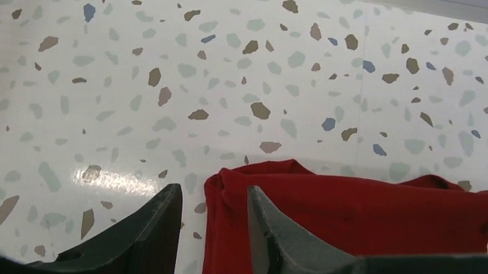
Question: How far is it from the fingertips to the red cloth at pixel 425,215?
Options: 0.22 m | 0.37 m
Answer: 0.22 m

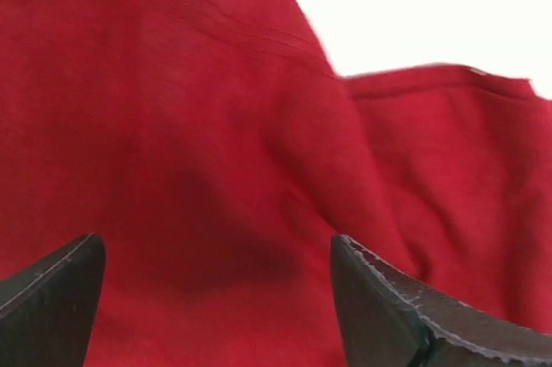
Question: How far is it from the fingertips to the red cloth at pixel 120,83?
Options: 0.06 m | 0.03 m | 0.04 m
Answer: 0.06 m

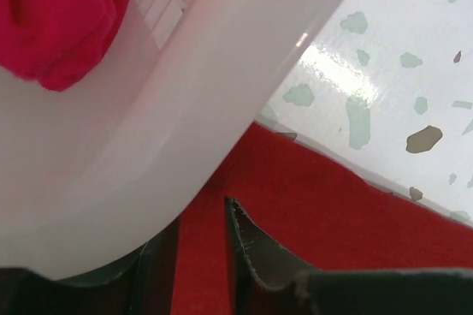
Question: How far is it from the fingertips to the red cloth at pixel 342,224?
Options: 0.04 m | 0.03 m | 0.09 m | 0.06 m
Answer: 0.09 m

